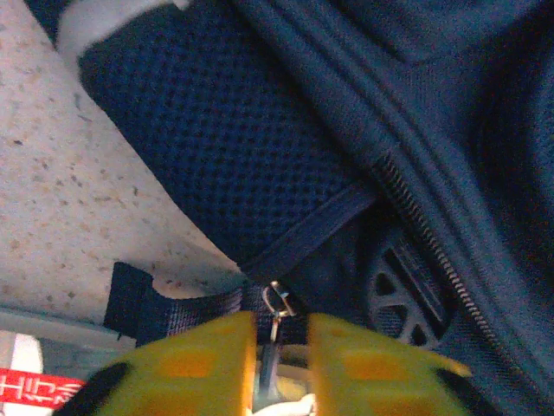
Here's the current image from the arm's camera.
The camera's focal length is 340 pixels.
Q1. By how much should the gripper move forward to bring its tips level with the bag at column 357, row 146? Use a full sentence.
A1. In the pointing direction, the distance still to close between the jaws and the bag at column 357, row 146 is 0.014 m.

Q2. The bag at column 357, row 146 sits on which side of the fingers, left or right? Use a full sentence.
A2. In this image, the bag at column 357, row 146 sits on the gripper's right.

